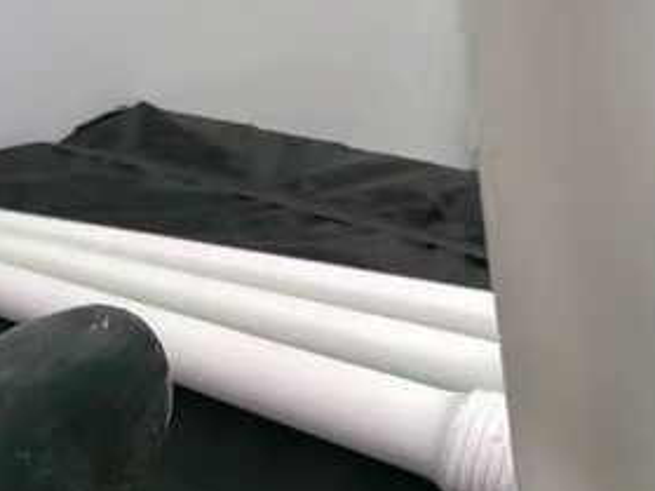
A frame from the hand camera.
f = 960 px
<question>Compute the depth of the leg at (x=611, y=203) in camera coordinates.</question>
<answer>Somewhere near 12.2 centimetres.</answer>
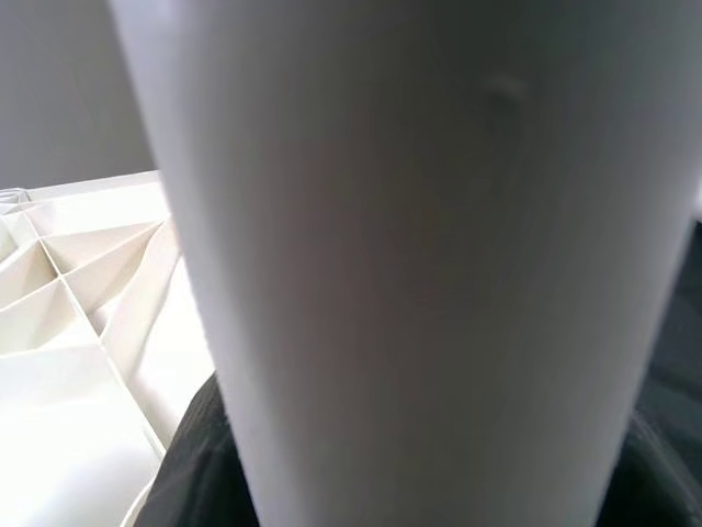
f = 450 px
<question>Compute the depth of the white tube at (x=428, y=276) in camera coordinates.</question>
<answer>Somewhere near 4.8 centimetres.</answer>
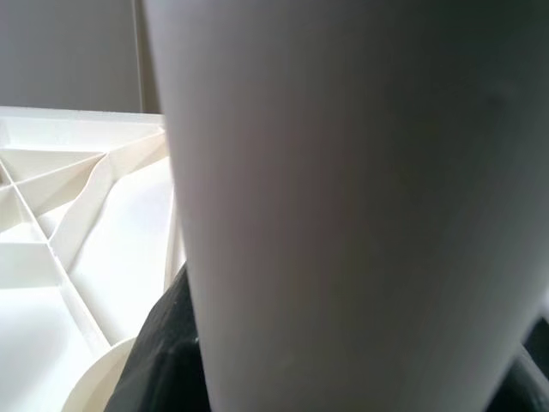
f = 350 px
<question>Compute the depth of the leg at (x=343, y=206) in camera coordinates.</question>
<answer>Somewhere near 5.0 centimetres.</answer>
